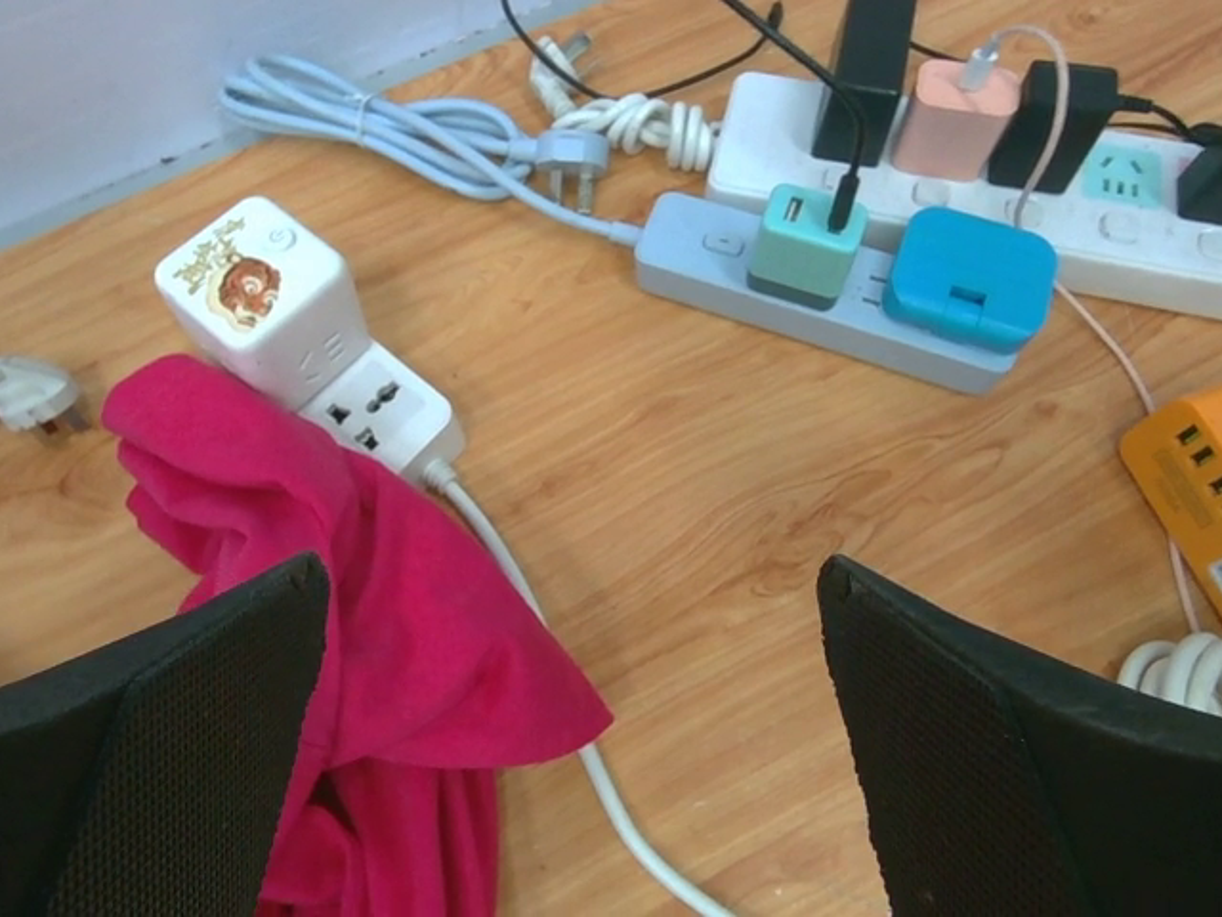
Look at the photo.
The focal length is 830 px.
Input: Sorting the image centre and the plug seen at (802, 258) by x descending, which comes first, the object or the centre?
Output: The object
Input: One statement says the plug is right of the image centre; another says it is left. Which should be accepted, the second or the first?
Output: The first
